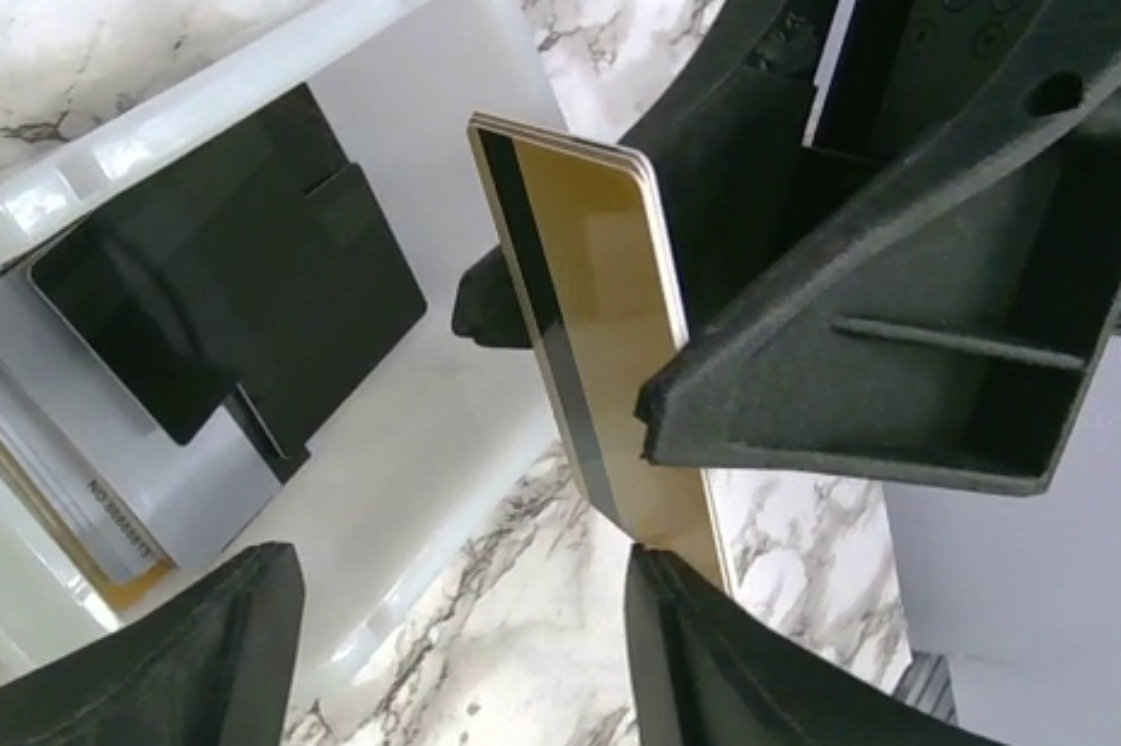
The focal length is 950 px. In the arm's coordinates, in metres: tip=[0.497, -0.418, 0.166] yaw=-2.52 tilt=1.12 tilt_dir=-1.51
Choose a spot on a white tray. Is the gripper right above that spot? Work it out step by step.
White tray: pixel (423, 172)
Going straight down, the gripper lands at: (88, 521)
Gap right in the image ≈ 0.095 m
Gap up in the image ≈ 0.104 m
Image right, in the arm's axes = (cos(yaw), sin(yaw)) = (cos(-2.52), sin(-2.52)) = (-0.813, -0.582)
Image up, in the arm's axes = (-sin(yaw), cos(yaw)) = (0.582, -0.813)
Move = gap right × image right + gap up × image up = 0.095 × (-0.813, -0.582) + 0.104 × (0.582, -0.813) = (-0.017, -0.140) m
Target = tip + move = (0.497, -0.418) + (-0.017, -0.140) = (0.480, -0.558) m
Distance to move = √((-0.017)² + (-0.140)²) = 0.141 m
Lined up (within 0.02 m)? 0.141 ≥ 0.02, so no
